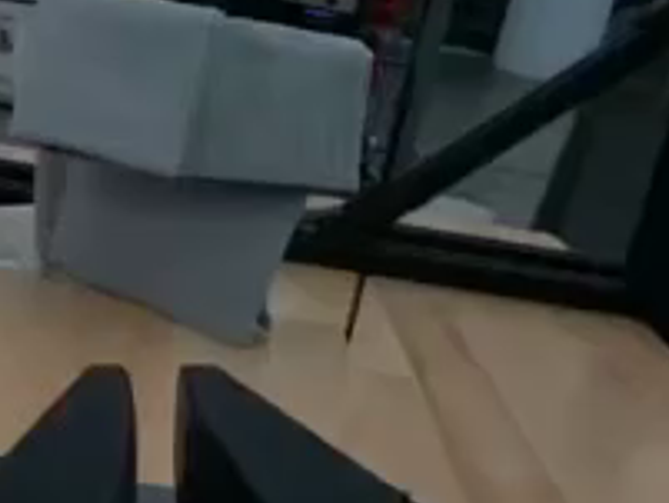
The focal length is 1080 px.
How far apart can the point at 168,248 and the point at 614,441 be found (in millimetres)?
275

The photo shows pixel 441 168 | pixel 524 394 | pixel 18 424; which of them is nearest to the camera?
pixel 18 424

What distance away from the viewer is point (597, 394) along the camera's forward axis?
0.69m

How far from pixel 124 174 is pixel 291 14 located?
163 millimetres

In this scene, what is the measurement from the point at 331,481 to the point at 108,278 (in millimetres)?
465

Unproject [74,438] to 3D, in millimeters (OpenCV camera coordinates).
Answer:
(-21, 15, 84)

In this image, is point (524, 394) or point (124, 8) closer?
point (124, 8)

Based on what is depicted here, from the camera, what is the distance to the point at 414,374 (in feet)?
2.12

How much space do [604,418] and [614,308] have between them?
0.21 meters

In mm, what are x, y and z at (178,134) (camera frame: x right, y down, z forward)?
(-69, -51, 469)

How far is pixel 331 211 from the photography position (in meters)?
0.83

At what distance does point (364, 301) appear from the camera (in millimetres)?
742

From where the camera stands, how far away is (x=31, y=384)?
0.43 m

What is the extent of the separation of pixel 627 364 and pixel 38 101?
0.45 metres

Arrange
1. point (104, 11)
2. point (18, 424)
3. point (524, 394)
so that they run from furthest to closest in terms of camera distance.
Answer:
point (524, 394) > point (104, 11) > point (18, 424)

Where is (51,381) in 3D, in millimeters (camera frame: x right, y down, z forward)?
(-118, 55, 440)

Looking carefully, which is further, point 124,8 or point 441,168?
point 441,168

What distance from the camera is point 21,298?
505 millimetres

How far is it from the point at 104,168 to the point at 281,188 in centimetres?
8.4

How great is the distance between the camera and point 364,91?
0.51m

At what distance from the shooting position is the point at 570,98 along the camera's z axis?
2.626 feet

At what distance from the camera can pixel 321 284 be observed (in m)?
0.76
